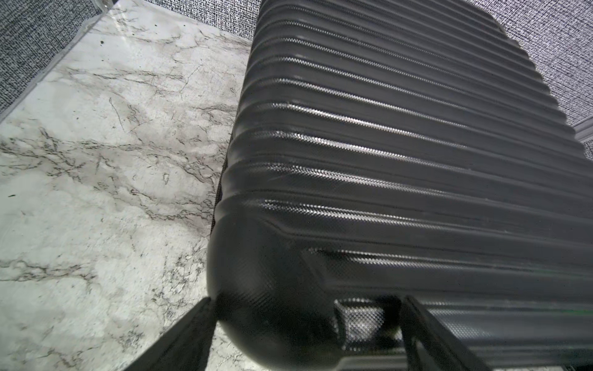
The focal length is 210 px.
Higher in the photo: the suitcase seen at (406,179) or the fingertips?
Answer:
the suitcase seen at (406,179)
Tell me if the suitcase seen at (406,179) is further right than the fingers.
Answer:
yes
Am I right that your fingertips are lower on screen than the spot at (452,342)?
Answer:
no
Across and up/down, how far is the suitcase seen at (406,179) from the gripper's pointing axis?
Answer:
right: 6.6 cm / up: 3.4 cm
